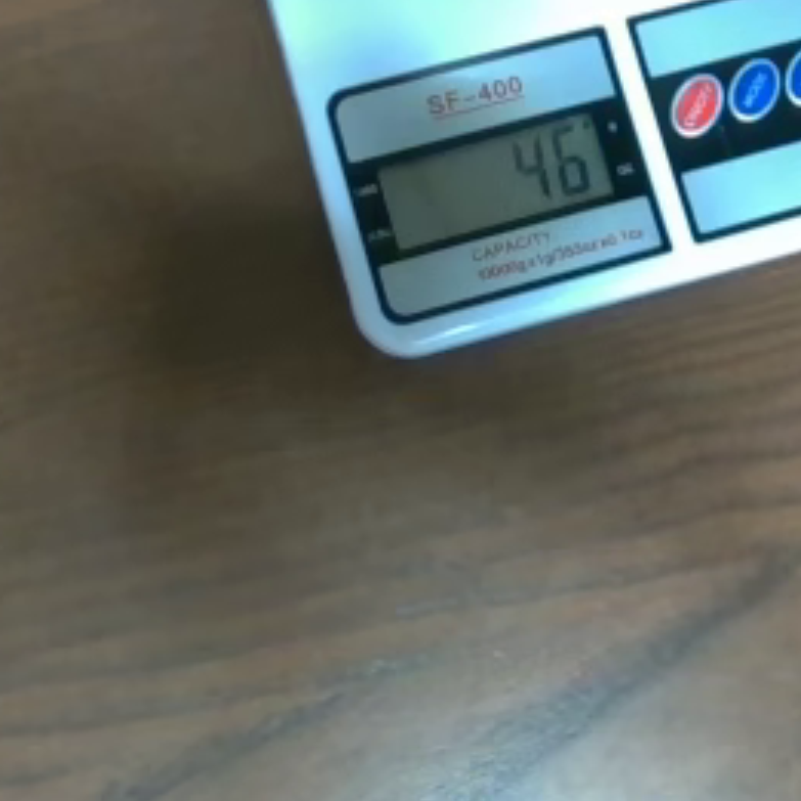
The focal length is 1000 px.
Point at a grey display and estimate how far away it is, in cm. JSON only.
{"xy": [529, 173], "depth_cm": 22.7}
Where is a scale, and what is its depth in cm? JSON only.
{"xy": [624, 87], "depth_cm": 23.0}
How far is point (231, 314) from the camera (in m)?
0.24
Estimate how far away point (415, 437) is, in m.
0.23
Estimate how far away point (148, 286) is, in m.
0.24
